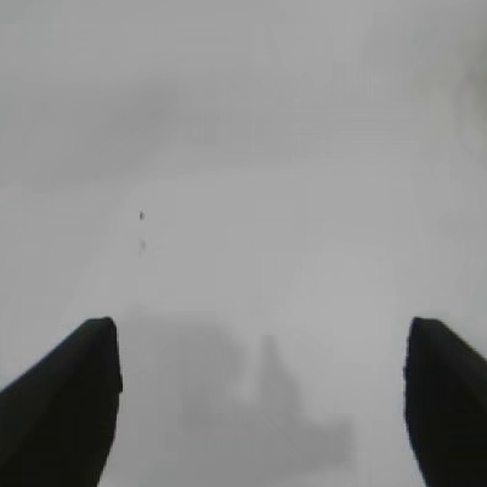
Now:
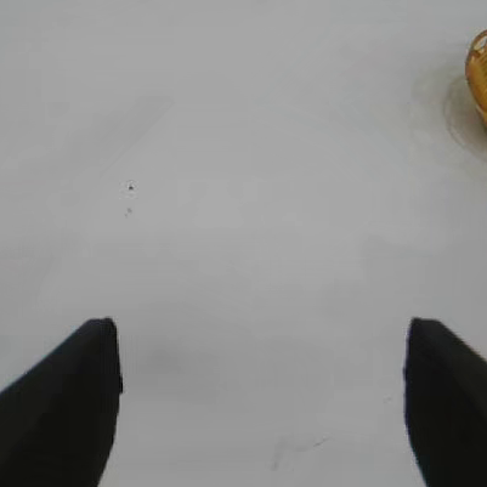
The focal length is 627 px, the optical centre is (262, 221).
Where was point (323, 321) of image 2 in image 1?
[349, 263]
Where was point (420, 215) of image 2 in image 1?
[467, 134]
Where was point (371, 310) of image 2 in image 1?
[402, 252]
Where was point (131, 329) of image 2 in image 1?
[143, 270]
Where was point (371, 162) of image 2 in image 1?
[414, 61]
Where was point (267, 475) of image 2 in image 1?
[287, 429]
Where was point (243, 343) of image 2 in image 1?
[263, 287]
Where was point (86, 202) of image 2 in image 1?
[84, 111]
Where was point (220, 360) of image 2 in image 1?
[238, 306]
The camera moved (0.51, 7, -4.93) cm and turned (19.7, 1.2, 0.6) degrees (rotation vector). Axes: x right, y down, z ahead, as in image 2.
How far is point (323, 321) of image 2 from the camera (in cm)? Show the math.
In image 1: (349, 263)
Lens distortion: small
Without the rotation = (349, 263) rotated by (-19.7, -1.2, -0.6) degrees = (344, 493)
Shift in y = 493 - 321 = 172 px
Pixels from centre = 493 - 221 = 272 px
Depth = (focal length · move down - pixels from centre · move ahead) / shift = (627 · 7 - 272 · (-4.93)) / 172 = (4389 - (-1340.96)) / 172 = 5729.96 / 172 = 33.3 cm
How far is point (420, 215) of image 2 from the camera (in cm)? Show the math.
In image 1: (467, 134)
Lens distortion: small
Without the rotation = (467, 134) rotated by (-19.7, -1.2, -0.6) degrees = (455, 350)
Shift in y = 350 - 215 = 135 px
Pixels from centre = 350 - 221 = 129 px
Depth = (focal length · move down - pixels from centre · move ahead) / shift = (627 · 7 - 129 · (-4.93)) / 135 = (4389 - (-635.97)) / 135 = 5024.97 / 135 = 37.2 cm
